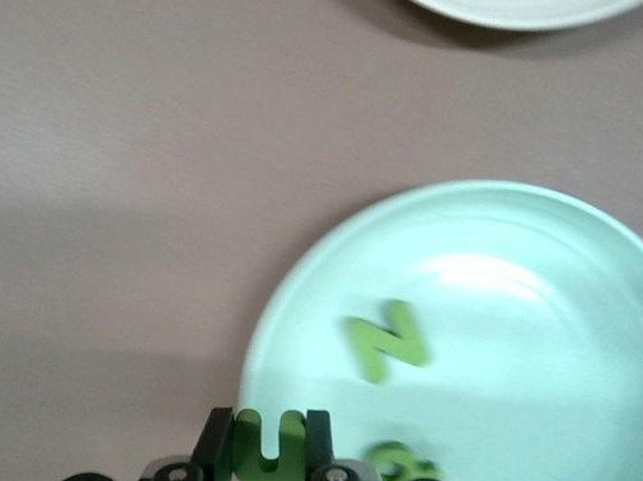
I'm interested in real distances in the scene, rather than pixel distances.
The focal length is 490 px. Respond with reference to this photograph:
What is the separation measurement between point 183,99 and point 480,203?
0.451 ft

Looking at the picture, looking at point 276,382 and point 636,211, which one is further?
point 636,211

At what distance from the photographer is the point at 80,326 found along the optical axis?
224mm

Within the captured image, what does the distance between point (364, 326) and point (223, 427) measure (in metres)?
0.092

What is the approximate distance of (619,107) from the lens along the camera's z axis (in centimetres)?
23.0

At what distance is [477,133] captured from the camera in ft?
0.747

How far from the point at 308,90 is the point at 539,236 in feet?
0.396

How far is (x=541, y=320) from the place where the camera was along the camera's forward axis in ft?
0.744

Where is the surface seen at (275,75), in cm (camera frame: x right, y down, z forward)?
(-2.1, -7.4, 22.3)

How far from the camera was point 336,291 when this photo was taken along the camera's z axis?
0.708 feet

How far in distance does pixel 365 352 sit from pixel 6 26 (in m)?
0.217

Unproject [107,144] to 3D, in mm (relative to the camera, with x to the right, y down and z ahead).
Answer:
(-97, -44, 221)

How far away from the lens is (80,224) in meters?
0.222

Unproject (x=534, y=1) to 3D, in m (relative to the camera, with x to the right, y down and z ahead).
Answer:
(0.089, -0.100, 0.216)

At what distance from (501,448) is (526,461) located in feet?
0.046

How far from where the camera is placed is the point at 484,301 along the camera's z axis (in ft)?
0.739

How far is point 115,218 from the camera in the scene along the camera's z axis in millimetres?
222

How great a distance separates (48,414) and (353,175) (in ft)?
0.601

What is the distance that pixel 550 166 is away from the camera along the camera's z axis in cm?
23.0
